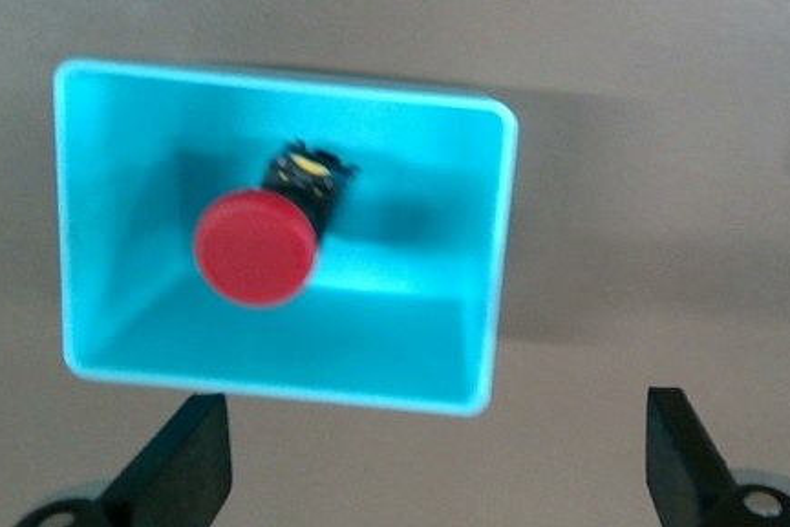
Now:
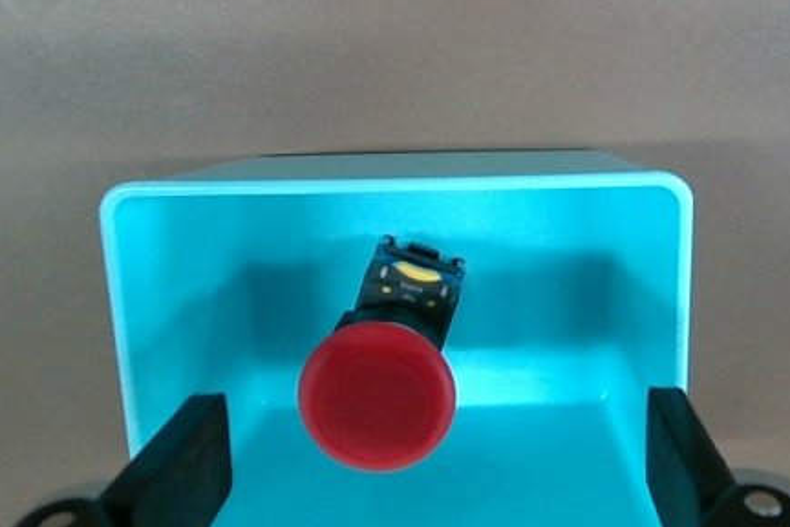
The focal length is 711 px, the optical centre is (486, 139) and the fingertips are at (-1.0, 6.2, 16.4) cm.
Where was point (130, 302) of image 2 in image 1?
[73, 155]
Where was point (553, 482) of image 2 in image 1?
[402, 349]
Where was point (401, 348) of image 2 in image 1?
[275, 211]
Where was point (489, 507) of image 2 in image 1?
[346, 359]
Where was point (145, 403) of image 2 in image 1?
[78, 235]
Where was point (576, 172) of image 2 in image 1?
[435, 93]
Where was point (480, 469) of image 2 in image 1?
[347, 334]
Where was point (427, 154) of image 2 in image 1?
[336, 75]
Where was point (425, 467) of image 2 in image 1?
[295, 318]
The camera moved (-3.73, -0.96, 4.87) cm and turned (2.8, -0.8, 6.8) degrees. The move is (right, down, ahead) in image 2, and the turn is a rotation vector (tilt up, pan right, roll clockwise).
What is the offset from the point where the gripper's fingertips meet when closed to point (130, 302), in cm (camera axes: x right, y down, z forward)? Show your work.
In image 1: (73, 155)
Lens distortion: small
With the camera's turn undone = (73, 155) rotated by (-2.8, 0.8, -6.8) degrees = (91, 238)
Shift in y = 238 - 302 = -64 px
Pixels from centre = 238 - 139 = 99 px
Depth = (focal length · move down - pixels from centre · move ahead) / shift = (711 · (-0.96) - 99 · 4.87) / (-64) = (-682.56 - 482.13) / (-64) = -1164.69 / (-64) = 18.2 cm
Right of the camera = (x - centre x) · depth / focal length = (130 - 486) · 18.2 / 711 = -9.1 cm
Down from the camera = (y - centre y) · depth / focal length = (302 - 139) · 18.2 / 711 = 4.2 cm
Offset = (right, down, depth) - fingertips = (-9.1, 4.2, 18.2) - (-1.0, 6.2, 16.4) = (-8.1, -2.0, 1.8) cm
Between the fingers? no
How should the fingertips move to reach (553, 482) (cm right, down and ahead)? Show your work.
In image 1: (402, 349)
Lens distortion: small
With the camera's turn undone = (402, 349) rotated by (-2.8, 0.8, -6.8) degrees = (439, 395)
Shift in x = 439 - 553 = -114 px
Pixels from centre = 439 - 486 = -47 px
Depth = (focal length · move right - pixels from centre · move ahead) / shift = (711 · (-3.73) - (-47) · 4.87) / (-114) = (-2652.03 - (-228.89)) / (-114) = -2423.14 / (-114) = 21.3 cm
Right of the camera = (x - centre x) · depth / focal length = (553 - 486) · 21.3 / 711 = 2.0 cm
Down from the camera = (y - centre y) · depth / focal length = (482 - 139) · 21.3 / 711 = 10.3 cm
Offset = (right, down, depth) - fingertips = (2.0, 10.3, 21.3) - (-1.0, 6.2, 16.4) = (3.0, 4.1, 4.9) cm
Between the fingers? no
